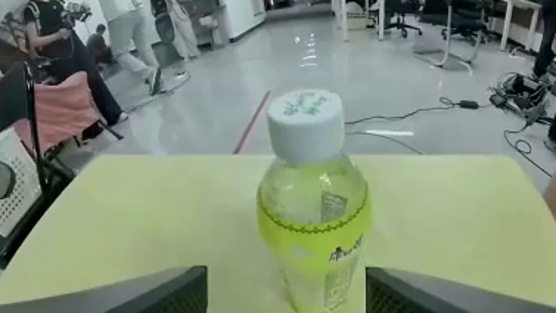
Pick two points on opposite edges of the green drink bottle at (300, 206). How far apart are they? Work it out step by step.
True size ~ 5.3 cm
Edges: (257, 206), (369, 206)
Apparent size = 369 - 257 = 112 px
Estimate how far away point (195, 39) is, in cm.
304.1
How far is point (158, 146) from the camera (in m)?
1.379
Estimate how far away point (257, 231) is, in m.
0.293
